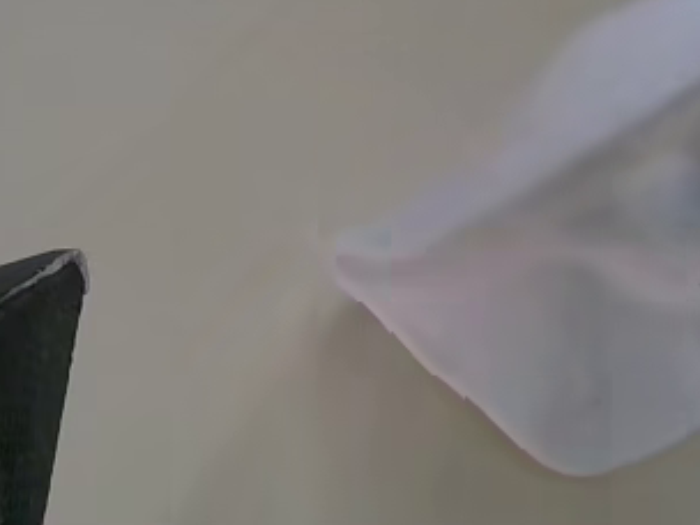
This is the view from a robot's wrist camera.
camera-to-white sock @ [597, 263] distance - 226 millimetres
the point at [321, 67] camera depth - 310 millimetres
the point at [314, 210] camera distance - 262 millimetres
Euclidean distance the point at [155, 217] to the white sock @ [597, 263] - 128 millimetres
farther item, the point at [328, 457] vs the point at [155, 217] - the point at [155, 217]
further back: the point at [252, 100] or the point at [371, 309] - the point at [252, 100]
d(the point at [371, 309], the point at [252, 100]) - 106 millimetres
